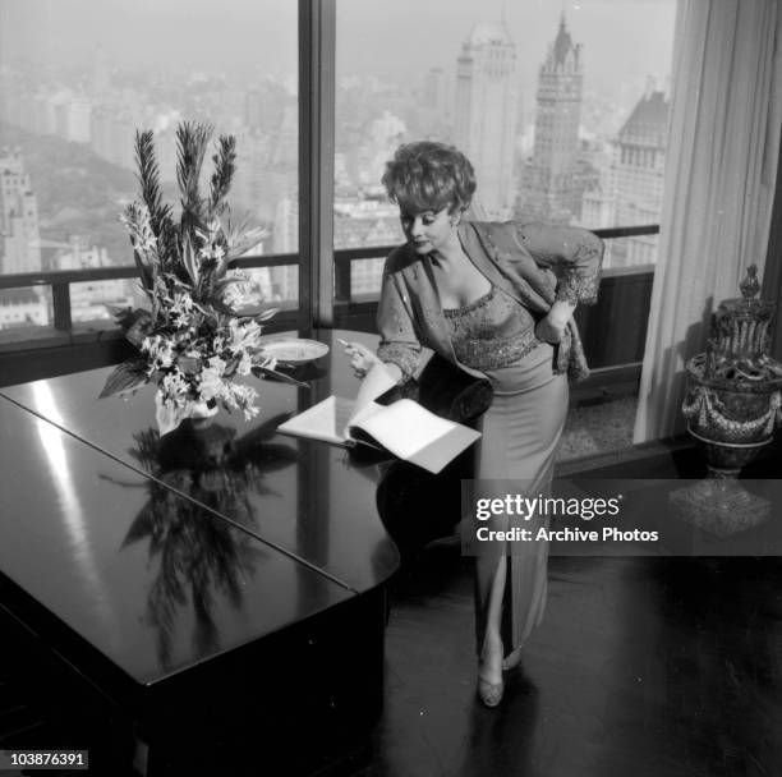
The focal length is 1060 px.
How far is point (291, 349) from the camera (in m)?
3.22
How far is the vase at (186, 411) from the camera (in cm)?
250.6
